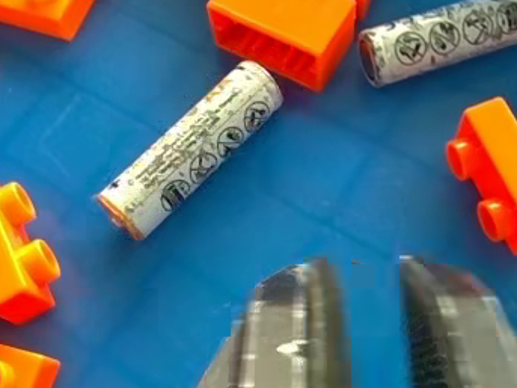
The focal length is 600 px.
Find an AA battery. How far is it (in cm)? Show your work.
Pixel: (412, 46)
Edges: (450, 5), (467, 58)
Apparent size = √((467 - 450)² + (58 - 5)²) = 56 px
Actual size ≈ 1.3 cm
Distance = focal length × actual size / apparent size = 600 × 1.3 / 56 = 13.9 cm
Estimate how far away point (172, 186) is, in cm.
13.5
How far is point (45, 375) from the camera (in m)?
0.122
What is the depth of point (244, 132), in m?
0.141
